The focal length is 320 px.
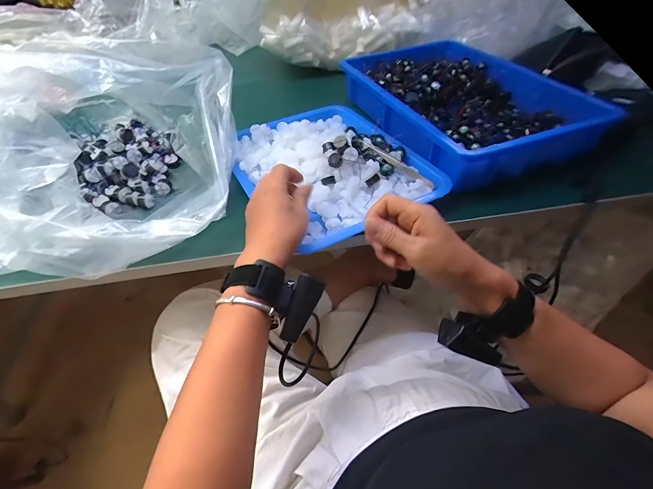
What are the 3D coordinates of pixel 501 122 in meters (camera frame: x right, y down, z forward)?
(0.297, -0.208, 0.549)

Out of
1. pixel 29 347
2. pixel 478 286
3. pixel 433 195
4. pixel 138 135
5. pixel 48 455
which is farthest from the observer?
pixel 29 347

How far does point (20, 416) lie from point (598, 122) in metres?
1.55

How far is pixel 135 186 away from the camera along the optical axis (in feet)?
1.64

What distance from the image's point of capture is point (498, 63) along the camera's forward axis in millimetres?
564

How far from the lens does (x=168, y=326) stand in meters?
0.47

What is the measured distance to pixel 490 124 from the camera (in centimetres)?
55.8

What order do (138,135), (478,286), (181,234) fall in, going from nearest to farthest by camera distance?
(478,286), (181,234), (138,135)

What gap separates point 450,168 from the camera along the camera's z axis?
17.22 inches

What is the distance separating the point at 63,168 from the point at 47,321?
971 mm

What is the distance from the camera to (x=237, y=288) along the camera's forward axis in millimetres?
294

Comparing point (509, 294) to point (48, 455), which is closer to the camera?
point (509, 294)

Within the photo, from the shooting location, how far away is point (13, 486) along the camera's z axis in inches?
32.65

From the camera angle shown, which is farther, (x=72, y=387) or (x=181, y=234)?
(x=72, y=387)

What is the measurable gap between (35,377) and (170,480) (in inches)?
46.04

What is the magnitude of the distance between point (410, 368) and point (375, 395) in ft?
0.28

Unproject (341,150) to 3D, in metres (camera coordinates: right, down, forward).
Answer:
(0.022, -0.141, 0.485)

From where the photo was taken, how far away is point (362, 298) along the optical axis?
0.63 m

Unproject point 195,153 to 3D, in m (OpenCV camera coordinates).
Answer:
(-0.208, -0.144, 0.514)

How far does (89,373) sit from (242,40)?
1198 millimetres

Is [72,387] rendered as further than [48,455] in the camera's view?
Yes

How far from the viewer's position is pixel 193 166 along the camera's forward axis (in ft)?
1.65
